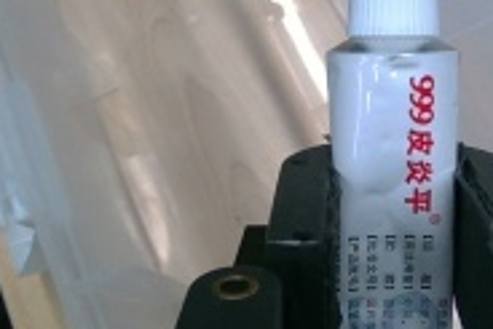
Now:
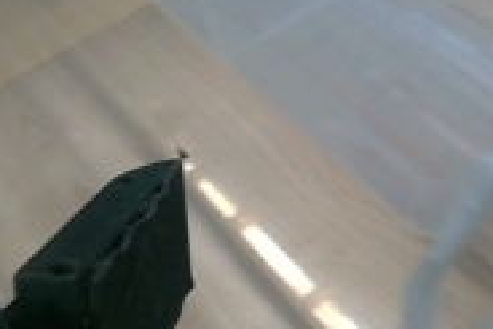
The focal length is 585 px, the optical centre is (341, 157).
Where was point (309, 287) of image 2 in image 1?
hidden
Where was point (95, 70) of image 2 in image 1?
out of view
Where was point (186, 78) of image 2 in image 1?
out of view
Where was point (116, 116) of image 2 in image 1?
[232, 5]
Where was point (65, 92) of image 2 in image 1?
out of view
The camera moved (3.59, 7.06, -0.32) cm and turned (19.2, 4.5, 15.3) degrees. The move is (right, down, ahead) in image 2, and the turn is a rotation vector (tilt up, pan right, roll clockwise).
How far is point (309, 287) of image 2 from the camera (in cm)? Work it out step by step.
Match in image 1: hidden, so can't triangulate
Depth ≈ 26.4 cm
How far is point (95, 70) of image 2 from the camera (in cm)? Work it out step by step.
Match in image 1: out of view, so can't triangulate
Depth ≈ 35.5 cm
